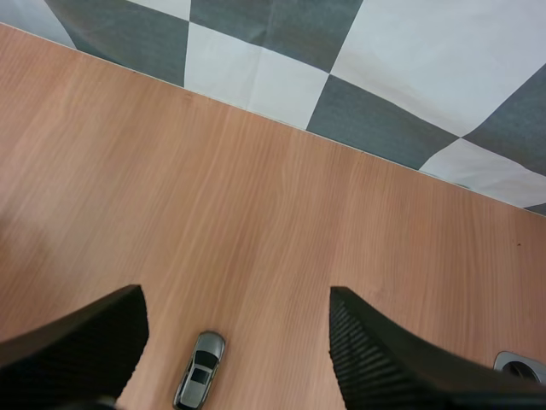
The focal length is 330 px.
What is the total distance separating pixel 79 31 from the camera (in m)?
0.37

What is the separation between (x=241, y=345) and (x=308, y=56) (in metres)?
0.29

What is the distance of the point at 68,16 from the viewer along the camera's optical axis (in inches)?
14.11

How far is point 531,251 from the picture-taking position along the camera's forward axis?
1.377 feet

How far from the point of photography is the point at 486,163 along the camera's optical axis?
14.82 inches

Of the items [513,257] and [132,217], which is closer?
[132,217]

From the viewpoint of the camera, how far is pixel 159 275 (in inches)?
12.63

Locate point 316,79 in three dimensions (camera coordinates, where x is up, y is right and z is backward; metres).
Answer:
(0.141, 0.044, -0.358)

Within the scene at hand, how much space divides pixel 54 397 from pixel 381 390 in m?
0.07

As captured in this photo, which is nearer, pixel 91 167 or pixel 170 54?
pixel 91 167

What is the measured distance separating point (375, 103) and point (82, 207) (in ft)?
1.06

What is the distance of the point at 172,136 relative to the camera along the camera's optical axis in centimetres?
37.3

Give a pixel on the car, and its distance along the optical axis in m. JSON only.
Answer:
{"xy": [201, 382], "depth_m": 0.279}

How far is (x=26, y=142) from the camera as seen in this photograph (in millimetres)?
337

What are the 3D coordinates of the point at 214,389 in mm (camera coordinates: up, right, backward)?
(-165, -55, -298)

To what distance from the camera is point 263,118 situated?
40.5cm

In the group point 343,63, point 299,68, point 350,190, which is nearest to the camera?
point 343,63

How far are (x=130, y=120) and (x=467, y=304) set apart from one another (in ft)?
1.43
